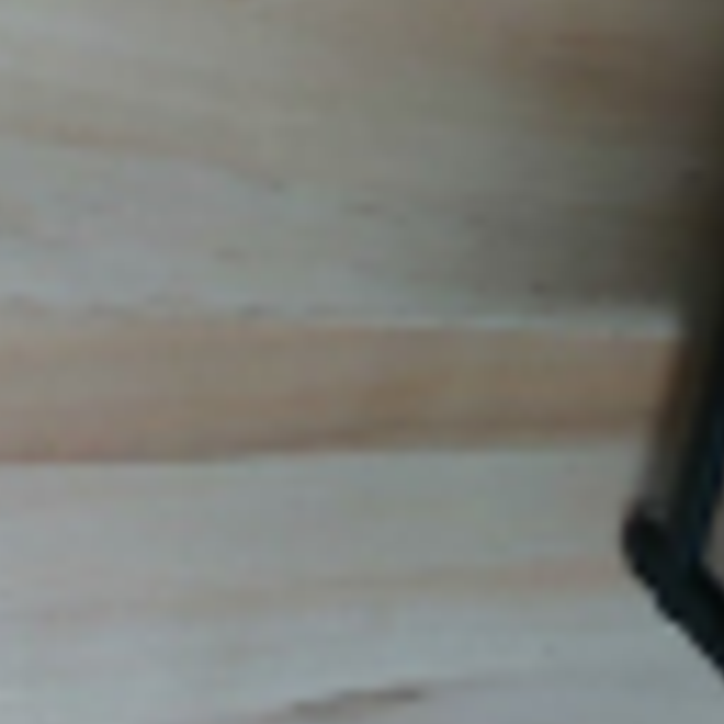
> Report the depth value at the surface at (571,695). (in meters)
Roughly 0.545 meters.
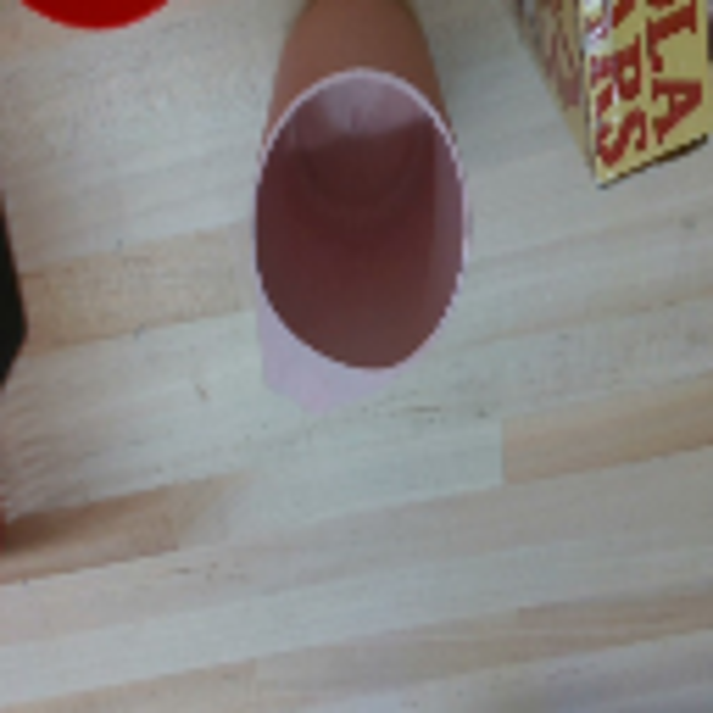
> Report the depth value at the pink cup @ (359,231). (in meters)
Roughly 0.295 meters.
